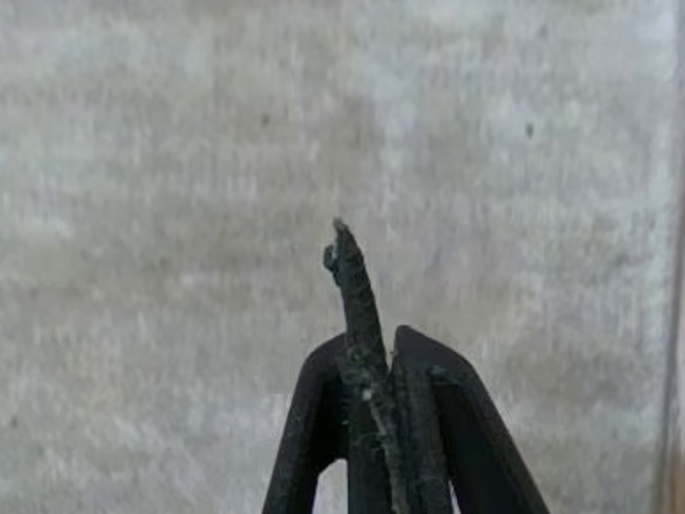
<question>what is distance of the spot at <2, 511> to the camera
1. 58.7 cm
2. 103.2 cm
3. 33.4 cm
4. 181.4 cm</question>
<answer>1</answer>
<question>What distance is the spot at <657, 131> from the camera at?
1. 29.0 cm
2. 61.3 cm</question>
<answer>2</answer>
<question>Give me the range from the camera to the spot at <163, 152>.
1. 30.2 cm
2. 60.9 cm
3. 7.5 cm
4. 15.0 cm</question>
<answer>2</answer>
<question>i need the depth for the spot at <609, 430>
1. 59.5 cm
2. 31.7 cm</question>
<answer>1</answer>
<question>is the spot at <613, 179> further away than 100 cm from cam
1. No
2. Yes</question>
<answer>1</answer>
<question>Guess how far the spot at <378, 221> is from the lens.
1. 28.2 cm
2. 60.7 cm</question>
<answer>2</answer>
